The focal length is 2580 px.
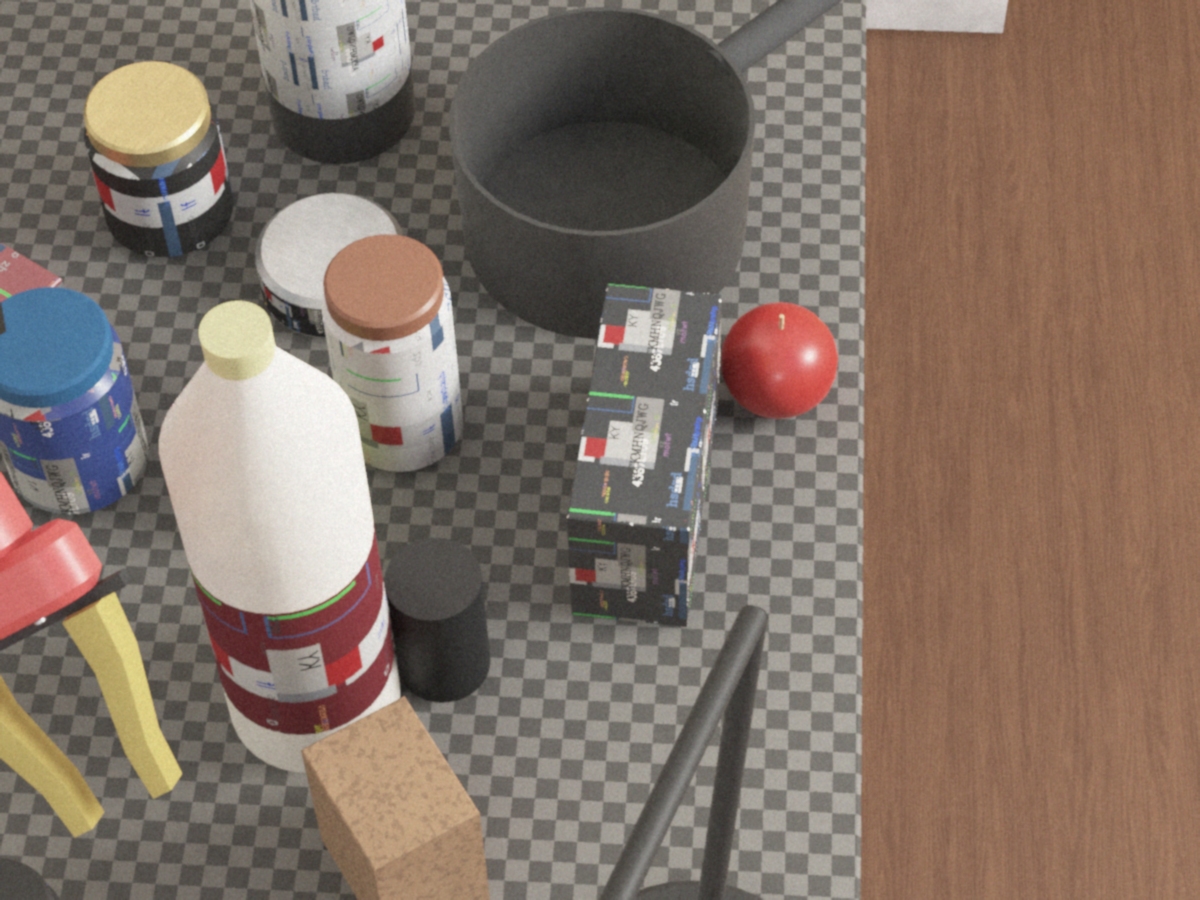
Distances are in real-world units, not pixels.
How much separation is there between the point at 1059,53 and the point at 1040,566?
25.12 inches

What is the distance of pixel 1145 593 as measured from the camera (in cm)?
231.6

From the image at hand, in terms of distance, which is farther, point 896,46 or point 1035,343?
point 896,46

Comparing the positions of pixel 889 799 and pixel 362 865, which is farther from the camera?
pixel 889 799

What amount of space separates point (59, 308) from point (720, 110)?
0.40 metres

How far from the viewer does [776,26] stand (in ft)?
4.80

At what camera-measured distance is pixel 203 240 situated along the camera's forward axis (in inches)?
58.79

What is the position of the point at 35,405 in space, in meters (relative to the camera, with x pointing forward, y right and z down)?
(1.315, -0.288, -0.023)

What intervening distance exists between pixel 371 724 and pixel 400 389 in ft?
0.68

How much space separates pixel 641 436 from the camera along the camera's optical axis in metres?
1.31

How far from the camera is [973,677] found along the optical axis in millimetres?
2270

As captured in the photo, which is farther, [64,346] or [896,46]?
[896,46]

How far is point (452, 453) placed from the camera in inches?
55.81

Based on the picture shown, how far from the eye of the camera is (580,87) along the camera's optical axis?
1.52 meters

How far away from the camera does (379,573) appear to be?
1.23m

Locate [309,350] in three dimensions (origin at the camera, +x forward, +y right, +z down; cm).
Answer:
(146.0, -16.4, -5.6)

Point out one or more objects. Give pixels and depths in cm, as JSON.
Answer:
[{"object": "pot", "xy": [608, 157], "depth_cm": 153.3}]

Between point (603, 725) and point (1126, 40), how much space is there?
159.6 centimetres
